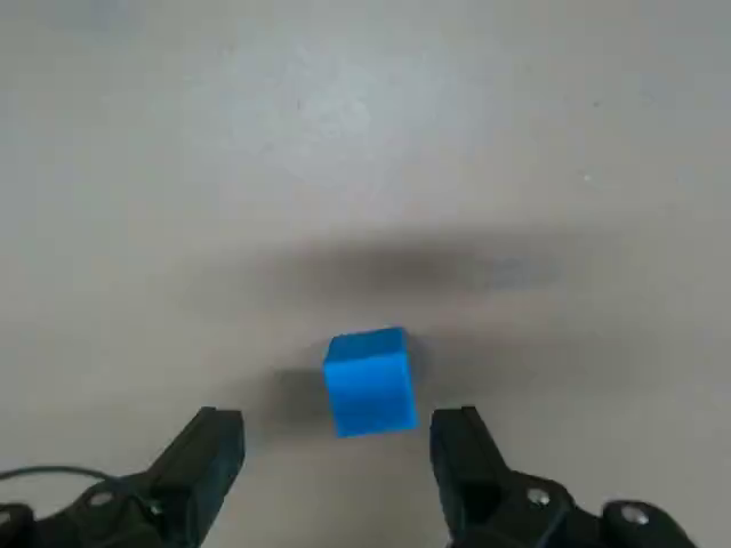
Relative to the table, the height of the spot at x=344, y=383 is 36mm.
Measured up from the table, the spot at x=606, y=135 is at 0mm.
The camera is 203mm above the table.
